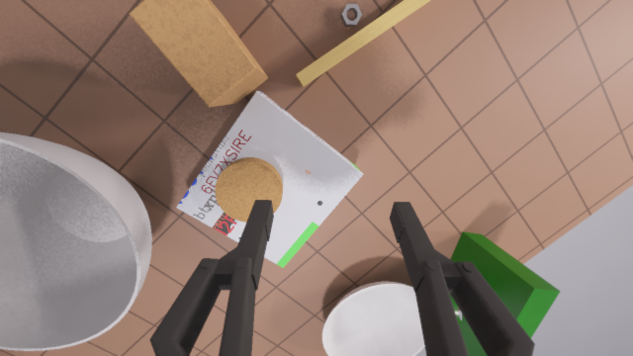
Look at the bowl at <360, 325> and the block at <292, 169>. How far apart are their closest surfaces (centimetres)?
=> 7
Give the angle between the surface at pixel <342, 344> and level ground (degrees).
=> 46
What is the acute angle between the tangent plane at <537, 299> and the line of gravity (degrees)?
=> 90
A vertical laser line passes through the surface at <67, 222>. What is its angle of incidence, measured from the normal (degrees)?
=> 0
